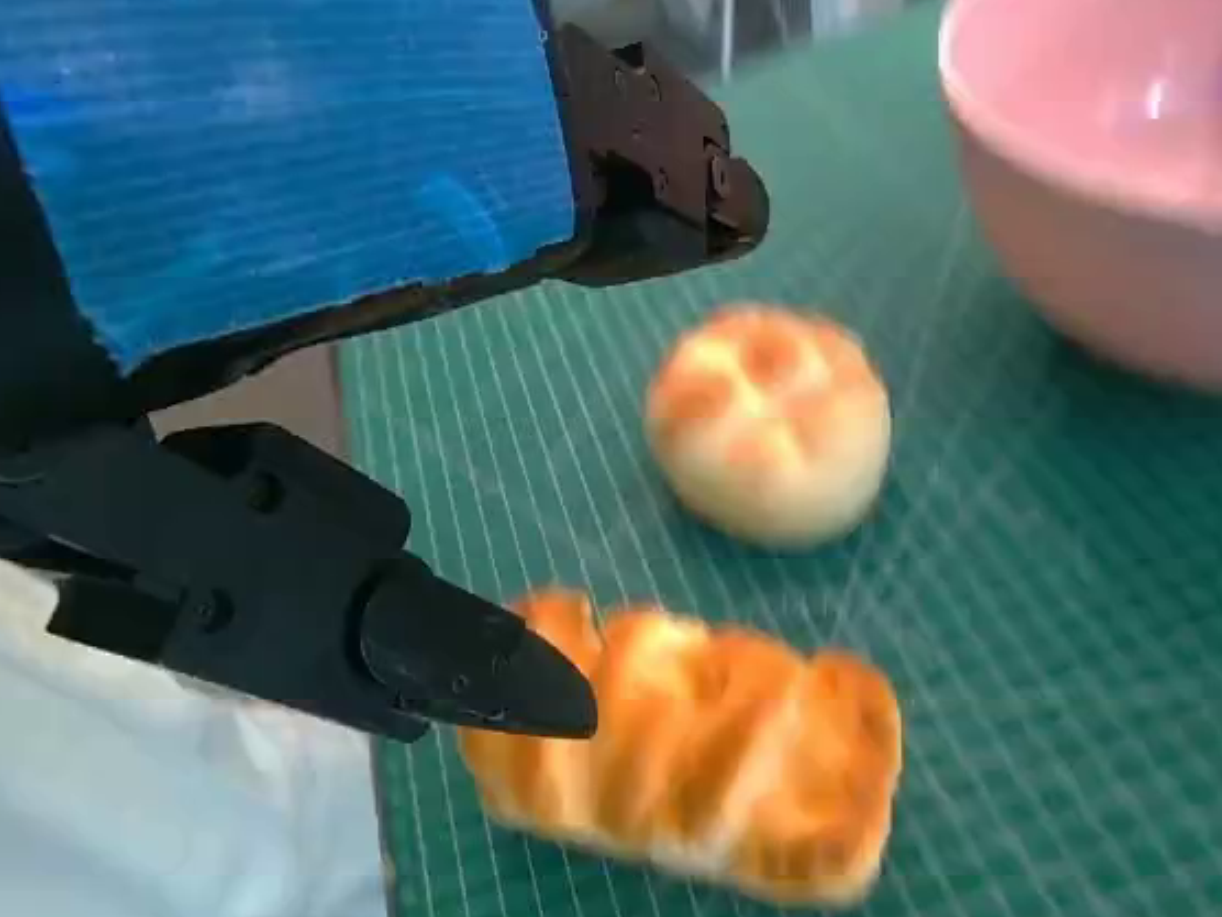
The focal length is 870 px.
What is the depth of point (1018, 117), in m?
0.28
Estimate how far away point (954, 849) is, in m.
0.21
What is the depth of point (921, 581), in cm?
25.2
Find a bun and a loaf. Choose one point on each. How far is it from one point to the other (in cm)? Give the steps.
Bun: pixel (768, 423), depth ≈ 25.0 cm
Loaf: pixel (697, 742), depth ≈ 18.6 cm
Offset in the image plane ≈ 7.9 cm
Depth offset = 25.0 − 18.6 = 6.4 cm
Distance = √(offset in the image plane² + depth offset²) = √(7.9² + 6.4²) = 10.2 cm
